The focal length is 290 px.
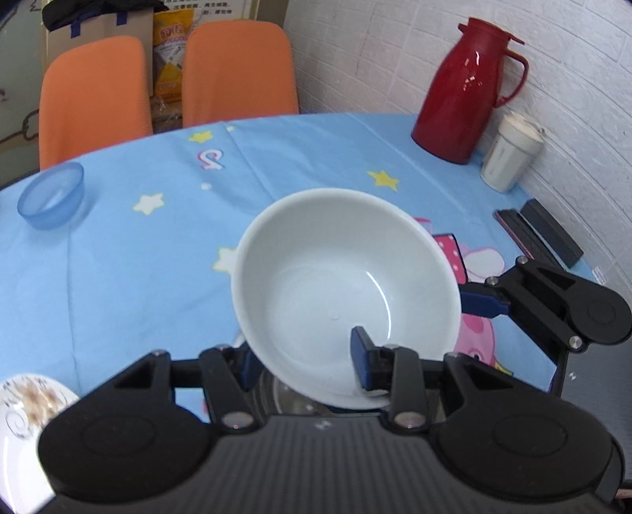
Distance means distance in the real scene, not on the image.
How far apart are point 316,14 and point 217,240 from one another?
106.4cm

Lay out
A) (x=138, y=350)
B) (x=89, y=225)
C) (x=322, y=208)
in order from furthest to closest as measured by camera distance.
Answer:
(x=89, y=225) > (x=138, y=350) > (x=322, y=208)

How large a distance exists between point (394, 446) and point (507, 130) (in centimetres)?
54.0

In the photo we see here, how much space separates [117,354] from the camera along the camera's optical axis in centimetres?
17.9

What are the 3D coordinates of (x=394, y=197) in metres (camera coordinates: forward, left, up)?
(0.383, -0.091, 0.087)

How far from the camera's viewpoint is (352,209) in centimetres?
15.3

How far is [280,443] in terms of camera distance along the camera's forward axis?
5.2 cm

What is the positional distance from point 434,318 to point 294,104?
933 millimetres

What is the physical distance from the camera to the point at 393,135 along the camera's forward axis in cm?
53.2

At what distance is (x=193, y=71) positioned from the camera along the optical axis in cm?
64.7

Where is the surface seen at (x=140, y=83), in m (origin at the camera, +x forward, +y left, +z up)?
(0.552, 0.493, 0.474)

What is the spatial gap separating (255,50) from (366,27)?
34.6 cm

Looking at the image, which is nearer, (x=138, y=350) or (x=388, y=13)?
(x=138, y=350)

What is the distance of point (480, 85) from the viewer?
401 millimetres

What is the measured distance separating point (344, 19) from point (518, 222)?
0.834 meters

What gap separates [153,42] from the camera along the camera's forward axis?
2.428 feet

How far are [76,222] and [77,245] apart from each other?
4.1 centimetres

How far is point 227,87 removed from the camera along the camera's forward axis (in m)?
0.736

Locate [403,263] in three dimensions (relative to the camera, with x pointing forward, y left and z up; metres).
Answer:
(0.158, -0.042, 0.000)

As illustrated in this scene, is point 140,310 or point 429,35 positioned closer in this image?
point 140,310

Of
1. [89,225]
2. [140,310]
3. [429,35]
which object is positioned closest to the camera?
[140,310]

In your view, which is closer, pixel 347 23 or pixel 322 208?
pixel 322 208

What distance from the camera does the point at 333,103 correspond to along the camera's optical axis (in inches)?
36.28
